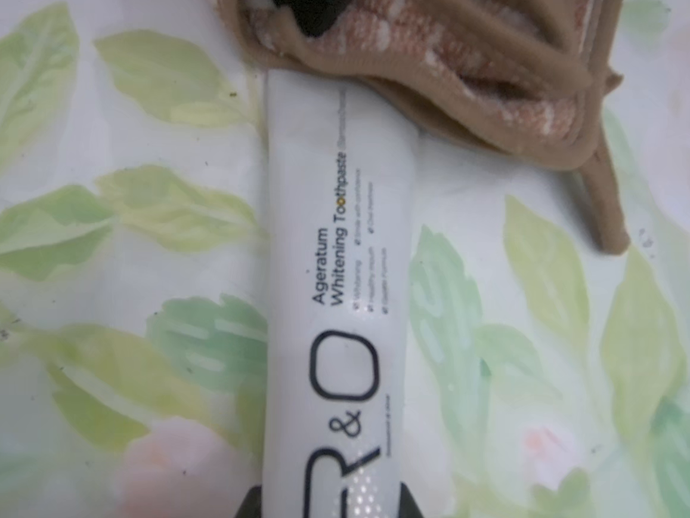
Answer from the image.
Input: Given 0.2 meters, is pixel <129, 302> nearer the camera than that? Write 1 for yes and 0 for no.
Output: 1
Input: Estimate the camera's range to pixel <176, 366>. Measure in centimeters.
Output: 10.2 centimeters
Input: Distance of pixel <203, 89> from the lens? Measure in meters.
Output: 0.118 meters
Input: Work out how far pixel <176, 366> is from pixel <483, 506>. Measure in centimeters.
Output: 8.7 centimeters
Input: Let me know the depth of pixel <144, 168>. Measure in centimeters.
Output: 11.3 centimeters
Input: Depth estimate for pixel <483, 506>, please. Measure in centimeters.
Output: 10.2 centimeters
